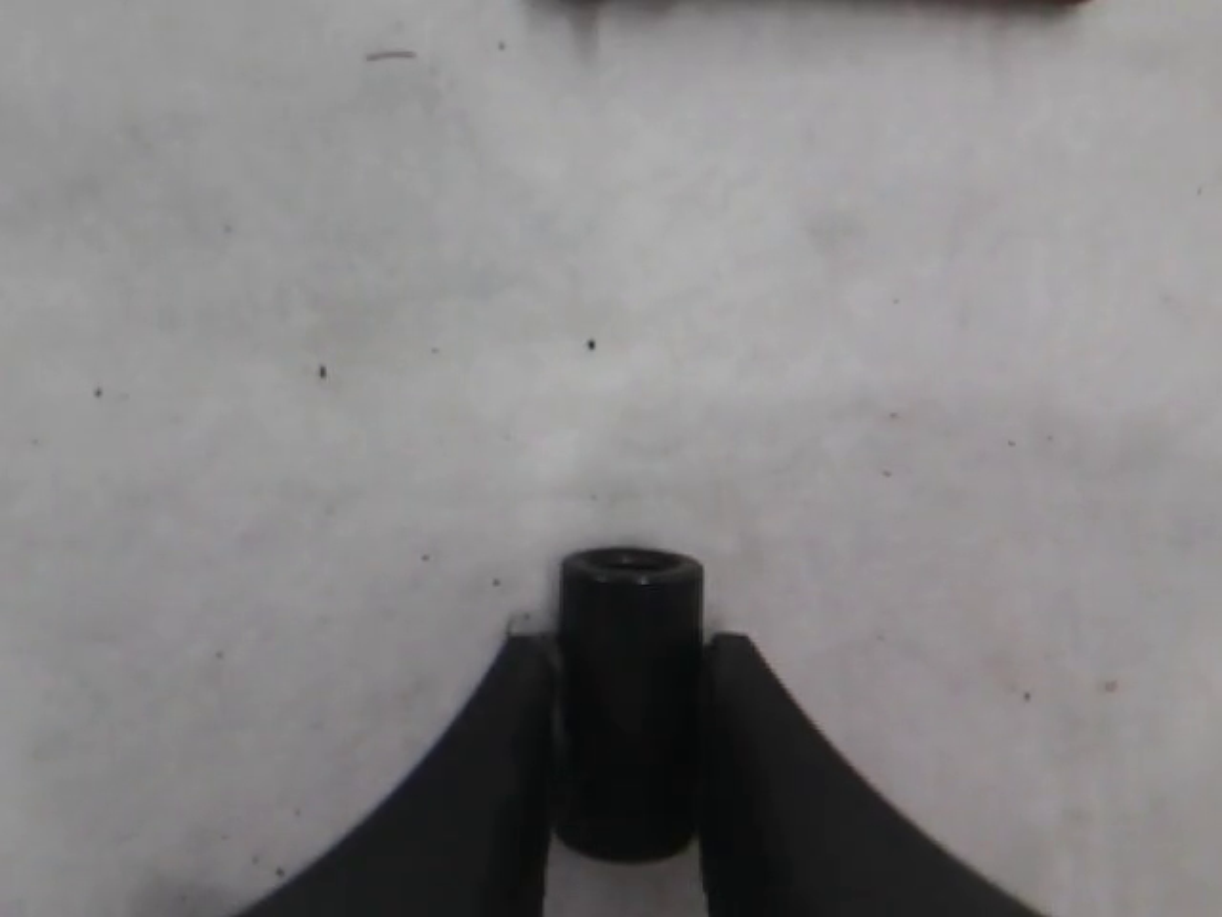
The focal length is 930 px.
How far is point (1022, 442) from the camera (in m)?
0.128
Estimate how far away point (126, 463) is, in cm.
11.4
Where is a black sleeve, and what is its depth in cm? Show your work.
Position in the image: (629, 698)
Opposite edges: (623, 862), (631, 547)
Apparent size = √((631 - 623)² + (862 - 547)²) = 315 px
Actual size ≈ 3.6 cm
Depth = focal length · actual size / apparent size = 930 · 3.6 / 315 = 10.6 cm
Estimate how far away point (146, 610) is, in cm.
11.6
